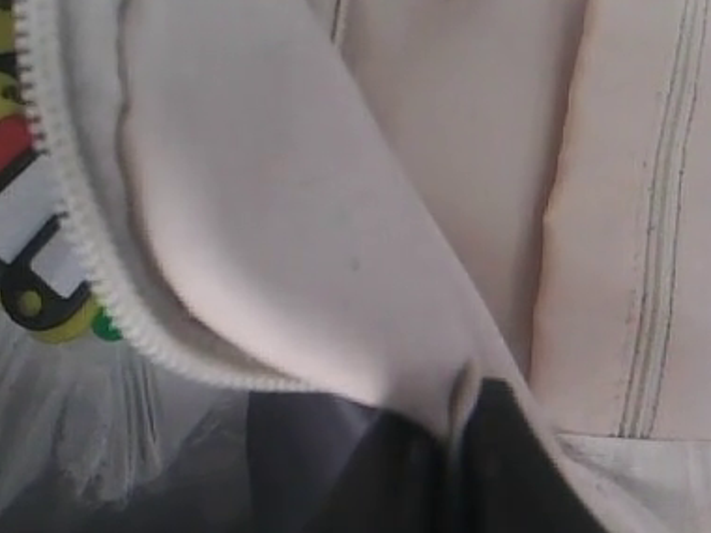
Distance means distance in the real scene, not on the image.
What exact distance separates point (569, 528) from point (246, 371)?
0.046m

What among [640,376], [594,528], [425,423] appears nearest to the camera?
[594,528]

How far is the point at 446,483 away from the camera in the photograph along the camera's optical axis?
101 millimetres

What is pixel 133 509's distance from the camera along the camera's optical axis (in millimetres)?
258

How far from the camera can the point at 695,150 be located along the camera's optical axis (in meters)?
0.266

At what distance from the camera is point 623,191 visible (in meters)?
0.259

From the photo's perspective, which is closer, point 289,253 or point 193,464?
point 289,253

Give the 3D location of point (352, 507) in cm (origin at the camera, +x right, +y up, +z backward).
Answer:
(0.0, -2.2, -8.7)

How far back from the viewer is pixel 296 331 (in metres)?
0.109

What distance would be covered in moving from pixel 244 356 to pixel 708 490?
0.189 metres

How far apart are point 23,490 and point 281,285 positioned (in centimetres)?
17.2

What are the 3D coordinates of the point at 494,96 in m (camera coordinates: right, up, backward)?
(0.040, 0.048, -0.258)

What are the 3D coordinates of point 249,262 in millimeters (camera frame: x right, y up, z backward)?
(-12, 1, -111)

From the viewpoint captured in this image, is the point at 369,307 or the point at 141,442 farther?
the point at 141,442

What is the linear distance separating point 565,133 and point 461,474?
0.178 meters

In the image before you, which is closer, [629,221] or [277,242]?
[277,242]

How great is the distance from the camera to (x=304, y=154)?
0.397 feet

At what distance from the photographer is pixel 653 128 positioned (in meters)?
0.261

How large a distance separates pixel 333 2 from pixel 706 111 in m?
0.115

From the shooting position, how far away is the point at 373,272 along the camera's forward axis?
11.7 cm

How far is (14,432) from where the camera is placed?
255mm

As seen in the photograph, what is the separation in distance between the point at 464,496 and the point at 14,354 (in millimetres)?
188

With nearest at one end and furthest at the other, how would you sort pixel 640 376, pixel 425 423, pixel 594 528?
pixel 594 528, pixel 425 423, pixel 640 376
